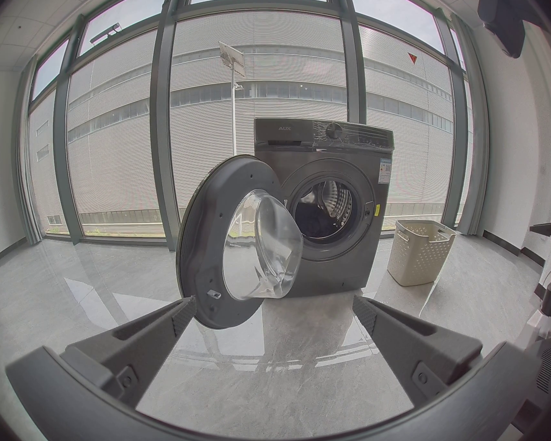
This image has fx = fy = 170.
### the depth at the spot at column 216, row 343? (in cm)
57.9 centimetres

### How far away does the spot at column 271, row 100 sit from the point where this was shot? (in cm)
106.1 centimetres

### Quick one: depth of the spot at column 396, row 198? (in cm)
139.1 centimetres

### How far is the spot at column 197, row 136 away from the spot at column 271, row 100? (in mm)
620 millimetres

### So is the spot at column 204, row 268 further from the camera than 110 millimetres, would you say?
Yes

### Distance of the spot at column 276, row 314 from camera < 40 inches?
Yes

